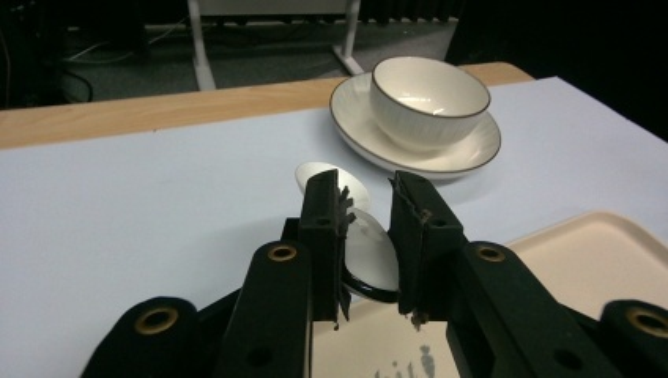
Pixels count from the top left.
| the white saucer depth estimate | 34.1 cm |
| breadth of the white bowl at pixel <430, 100> | 11.1 cm |
| distance between the white bowl at pixel <430, 100> and the white saucer at pixel <448, 163> | 7.9 cm |
